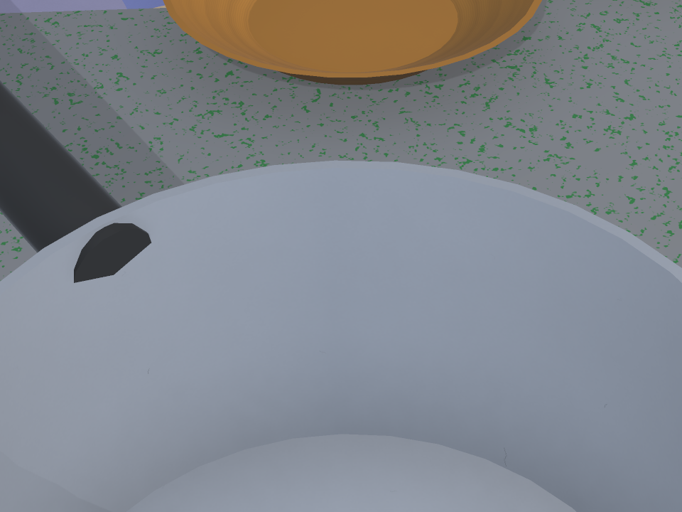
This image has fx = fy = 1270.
1. What's the depth of pixel 468,447 in this frame? Use mm.
about 350 mm
2. What's the depth of pixel 608,471 in this frame? Use mm.
about 317 mm
3. What's the depth of pixel 169,96 in this frame? Use mm.
about 501 mm
4. What's the depth of pixel 533,213 in this frame? Use mm.
about 293 mm
5. What's the depth of pixel 552,358 in this frame? Use mm.
about 315 mm
6. What's the depth of pixel 533,182 in this frame? Use mm.
about 454 mm
7. So how far is pixel 533,182 from pixel 169,96? Use mm.
about 149 mm
